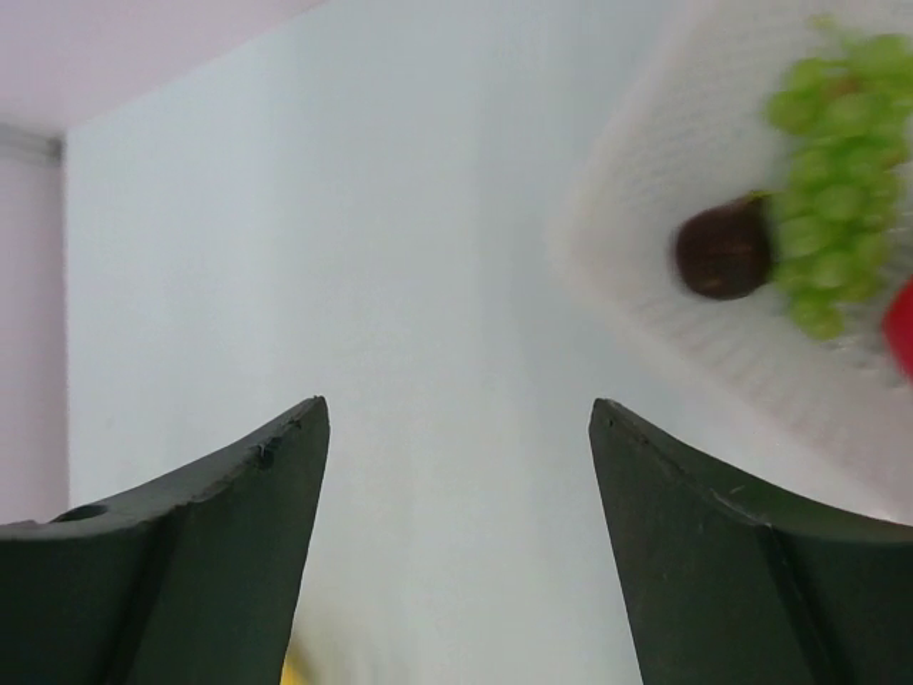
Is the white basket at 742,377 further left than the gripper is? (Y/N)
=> N
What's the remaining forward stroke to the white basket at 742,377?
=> The white basket at 742,377 is 4.5 in ahead.
